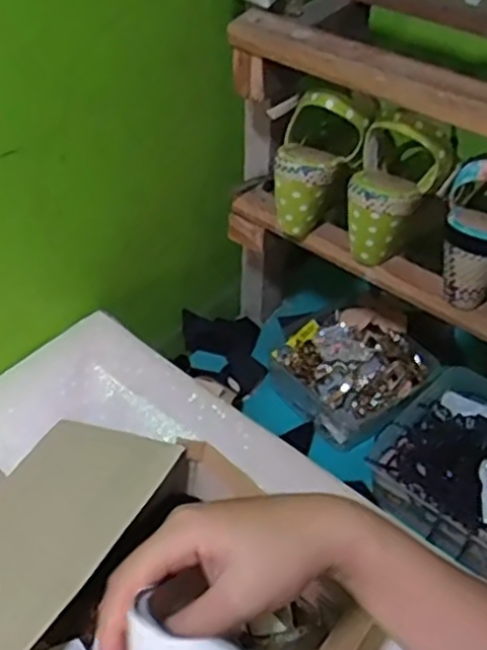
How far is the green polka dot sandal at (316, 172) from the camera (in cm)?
70.1
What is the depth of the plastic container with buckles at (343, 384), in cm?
87.6
